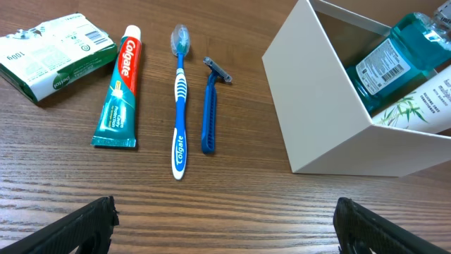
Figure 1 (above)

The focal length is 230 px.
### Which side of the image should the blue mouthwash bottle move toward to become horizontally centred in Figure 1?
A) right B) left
B) left

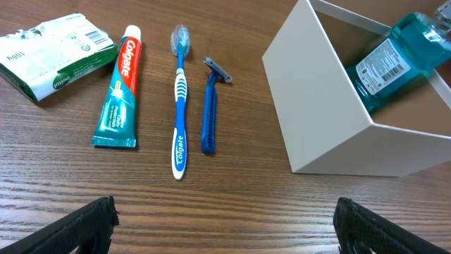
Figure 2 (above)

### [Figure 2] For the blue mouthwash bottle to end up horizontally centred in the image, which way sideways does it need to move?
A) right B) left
B) left

